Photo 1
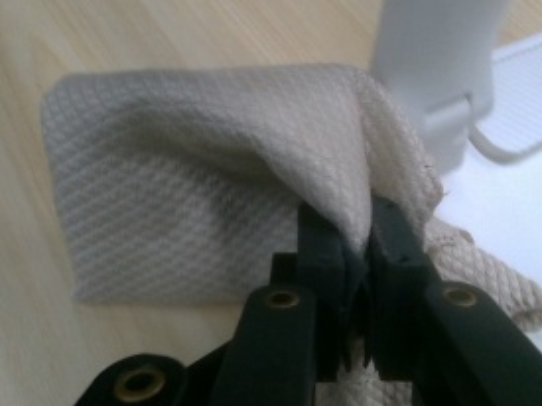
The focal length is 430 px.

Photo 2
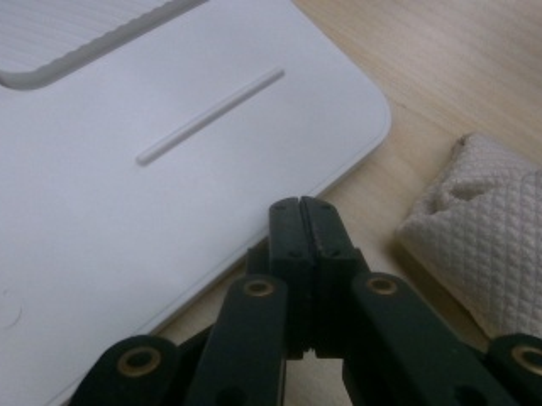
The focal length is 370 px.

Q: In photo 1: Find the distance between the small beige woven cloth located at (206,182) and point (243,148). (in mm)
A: 13 millimetres.
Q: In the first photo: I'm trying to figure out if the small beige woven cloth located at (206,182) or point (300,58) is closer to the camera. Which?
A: The small beige woven cloth located at (206,182).
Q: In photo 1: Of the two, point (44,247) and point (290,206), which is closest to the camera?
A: Point (290,206).
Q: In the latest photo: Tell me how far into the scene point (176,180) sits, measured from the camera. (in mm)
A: 104 millimetres.
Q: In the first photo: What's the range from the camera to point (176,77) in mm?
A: 83 millimetres.
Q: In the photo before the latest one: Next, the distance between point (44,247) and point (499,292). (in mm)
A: 120 millimetres.
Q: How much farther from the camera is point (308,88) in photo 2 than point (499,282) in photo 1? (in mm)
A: 28 millimetres.
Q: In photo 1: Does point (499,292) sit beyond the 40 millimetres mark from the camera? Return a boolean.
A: True
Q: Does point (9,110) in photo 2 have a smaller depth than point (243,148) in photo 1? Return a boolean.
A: False
